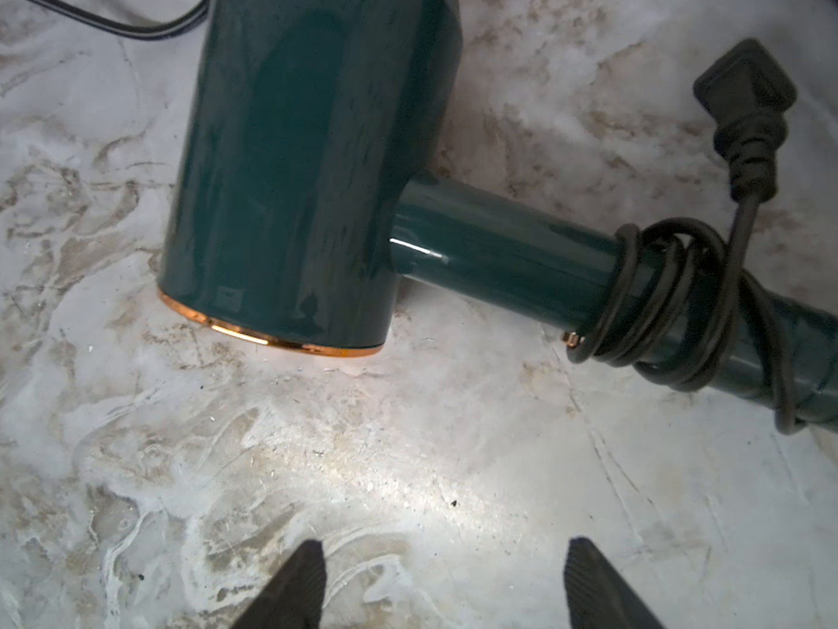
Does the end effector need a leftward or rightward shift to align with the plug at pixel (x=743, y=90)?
Right
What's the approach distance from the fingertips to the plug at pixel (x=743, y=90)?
0.079 m
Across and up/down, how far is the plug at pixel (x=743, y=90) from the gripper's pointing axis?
0.091 m right and 0.097 m up
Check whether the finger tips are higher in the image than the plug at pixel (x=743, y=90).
No
